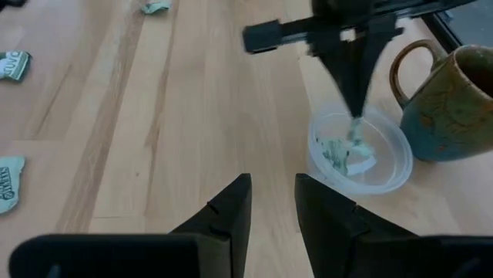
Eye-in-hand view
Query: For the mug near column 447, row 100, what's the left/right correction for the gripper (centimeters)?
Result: right by 18.0 cm
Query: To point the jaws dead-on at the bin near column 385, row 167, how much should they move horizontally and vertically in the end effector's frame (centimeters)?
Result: right by 13.1 cm and down by 6.0 cm
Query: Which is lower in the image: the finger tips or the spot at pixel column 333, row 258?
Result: the spot at pixel column 333, row 258
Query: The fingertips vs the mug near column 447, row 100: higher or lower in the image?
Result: lower
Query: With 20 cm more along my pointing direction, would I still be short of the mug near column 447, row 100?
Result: nope
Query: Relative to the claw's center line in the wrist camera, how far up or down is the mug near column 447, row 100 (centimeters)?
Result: up by 0.9 cm
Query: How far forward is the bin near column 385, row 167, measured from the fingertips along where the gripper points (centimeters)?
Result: about 13.5 cm
